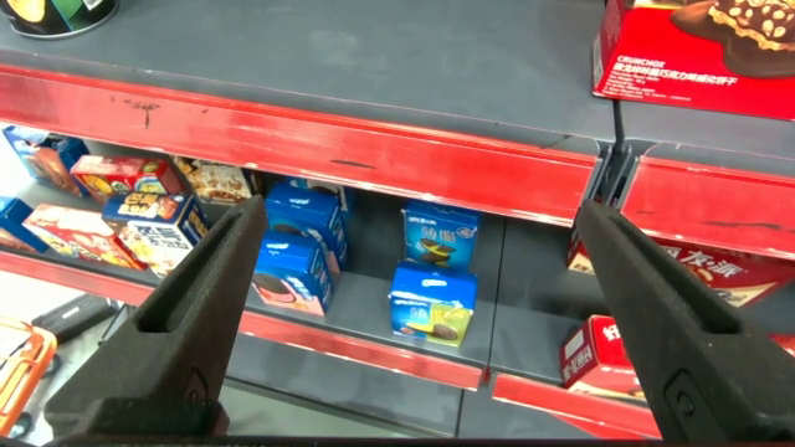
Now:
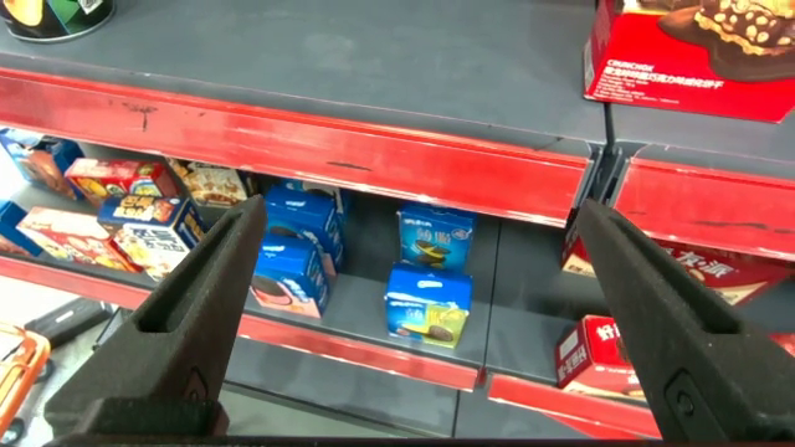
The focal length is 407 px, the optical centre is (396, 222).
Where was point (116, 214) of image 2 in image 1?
[120, 211]
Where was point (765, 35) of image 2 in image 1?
[782, 30]
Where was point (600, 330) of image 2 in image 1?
[606, 330]
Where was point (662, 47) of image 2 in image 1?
[674, 43]
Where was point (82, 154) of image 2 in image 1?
[87, 151]
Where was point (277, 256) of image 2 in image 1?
[281, 254]
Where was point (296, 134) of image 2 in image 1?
[299, 132]
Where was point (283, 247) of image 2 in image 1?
[287, 245]
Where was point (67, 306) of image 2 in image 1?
[74, 302]
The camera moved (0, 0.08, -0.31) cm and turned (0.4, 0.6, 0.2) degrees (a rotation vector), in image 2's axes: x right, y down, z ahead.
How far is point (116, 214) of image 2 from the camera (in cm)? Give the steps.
Same point in image 1: (120, 211)
Lens distortion: small
With the camera's turn undone = (120, 211) rotated by (-0.4, -0.6, -0.2) degrees = (114, 215)
Parallax in x = 114 - 116 = -2 px, too small to triangulate
Depth by eye ~ 52.2 cm
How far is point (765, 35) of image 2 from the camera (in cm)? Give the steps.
Same point in image 1: (782, 30)
Lens distortion: small
With the camera's turn undone = (782, 30) rotated by (-0.4, -0.6, -0.2) degrees = (772, 34)
Parallax in x = 772 - 765 = 7 px, too small to triangulate
Depth by eye ~ 17.9 cm
